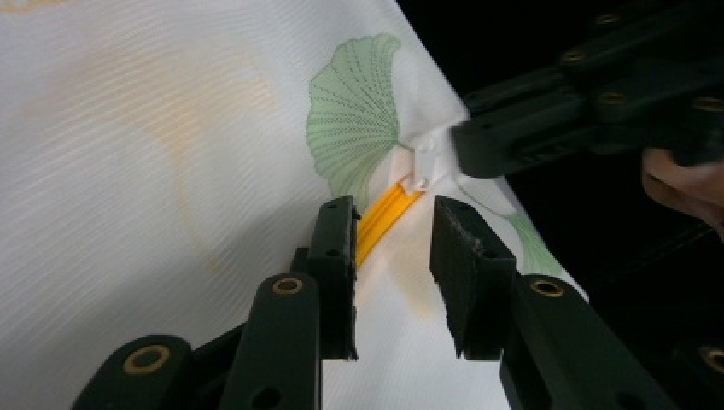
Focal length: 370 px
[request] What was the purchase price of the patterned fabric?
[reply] The photo cannot show that.
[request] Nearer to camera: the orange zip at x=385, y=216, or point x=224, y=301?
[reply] Going with point x=224, y=301.
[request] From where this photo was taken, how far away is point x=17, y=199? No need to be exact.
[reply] Depth: 66 mm.
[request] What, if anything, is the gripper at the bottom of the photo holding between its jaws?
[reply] It does not appear to be gripping anything.
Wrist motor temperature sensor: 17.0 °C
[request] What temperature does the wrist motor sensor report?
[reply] The wrist motor sensor reports a temperature of 17.0 °C.
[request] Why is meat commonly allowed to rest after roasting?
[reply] Resting allows the juices to redistribute, so that less liquid is lost when the meat is carved.
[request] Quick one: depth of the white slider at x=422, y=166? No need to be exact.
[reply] Depth: 143 mm.
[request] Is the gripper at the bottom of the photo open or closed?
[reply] The gripper at the bottom of the photo is open.
